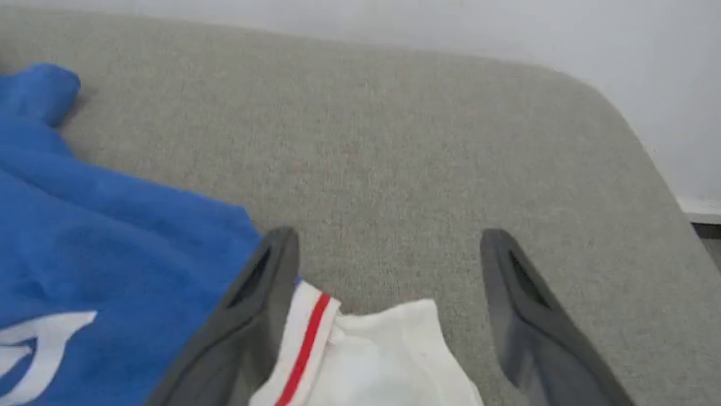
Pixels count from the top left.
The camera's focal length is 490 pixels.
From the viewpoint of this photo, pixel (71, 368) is 18.5 centimeters away.
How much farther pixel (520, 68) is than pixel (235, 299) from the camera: 32.2 centimeters.
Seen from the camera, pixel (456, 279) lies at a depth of 24.9 centimeters.
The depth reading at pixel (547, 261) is 26.8 centimeters.
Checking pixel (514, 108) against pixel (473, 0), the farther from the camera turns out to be pixel (473, 0).
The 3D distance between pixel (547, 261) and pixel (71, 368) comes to 22.6 centimeters.
